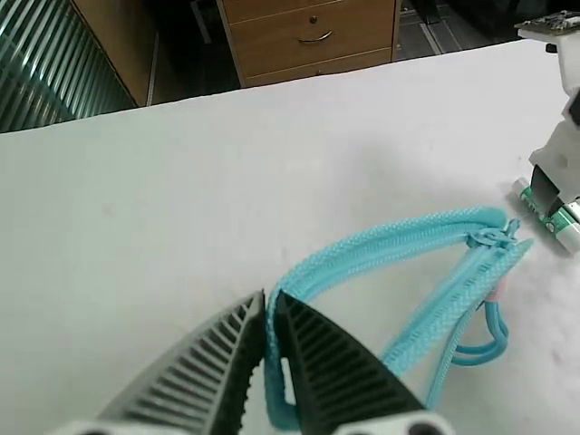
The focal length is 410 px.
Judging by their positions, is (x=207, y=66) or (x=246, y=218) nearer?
(x=246, y=218)

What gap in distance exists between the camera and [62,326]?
0.341 meters

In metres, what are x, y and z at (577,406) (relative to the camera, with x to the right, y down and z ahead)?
(0.190, 0.125, 0.270)

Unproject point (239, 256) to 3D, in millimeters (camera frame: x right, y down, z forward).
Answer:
(-45, 33, 356)

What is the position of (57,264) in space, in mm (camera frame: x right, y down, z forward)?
(-212, 42, 373)

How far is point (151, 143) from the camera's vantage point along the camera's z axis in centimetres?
43.4

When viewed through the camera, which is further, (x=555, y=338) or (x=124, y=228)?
(x=124, y=228)

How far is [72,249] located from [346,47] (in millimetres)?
1086

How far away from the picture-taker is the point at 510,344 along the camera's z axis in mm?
294

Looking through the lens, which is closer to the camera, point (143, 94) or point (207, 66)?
point (143, 94)

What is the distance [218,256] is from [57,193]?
0.627 ft

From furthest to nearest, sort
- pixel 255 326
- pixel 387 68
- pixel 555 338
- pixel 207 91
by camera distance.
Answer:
pixel 207 91 > pixel 387 68 > pixel 555 338 > pixel 255 326

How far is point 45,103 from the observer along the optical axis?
852 mm

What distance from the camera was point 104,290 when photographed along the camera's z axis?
13.93 inches

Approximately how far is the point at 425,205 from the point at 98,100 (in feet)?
3.083

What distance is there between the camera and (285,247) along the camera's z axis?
355mm

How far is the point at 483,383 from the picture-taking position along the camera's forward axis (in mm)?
284

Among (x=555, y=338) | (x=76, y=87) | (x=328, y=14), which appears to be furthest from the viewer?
(x=328, y=14)

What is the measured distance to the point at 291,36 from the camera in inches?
48.08

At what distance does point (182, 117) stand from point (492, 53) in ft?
1.123

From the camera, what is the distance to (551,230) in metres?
0.333

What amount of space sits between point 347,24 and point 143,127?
917 mm

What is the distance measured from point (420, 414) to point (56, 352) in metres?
0.339
